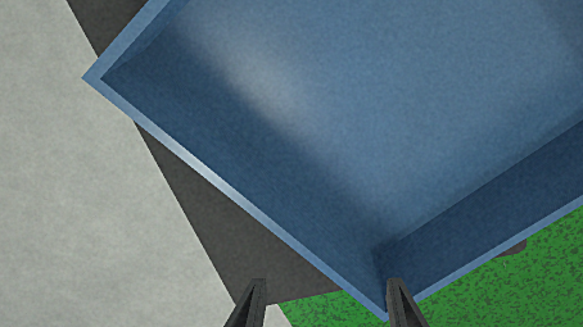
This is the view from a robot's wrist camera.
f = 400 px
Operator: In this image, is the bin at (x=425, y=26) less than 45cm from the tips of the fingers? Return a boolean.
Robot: True
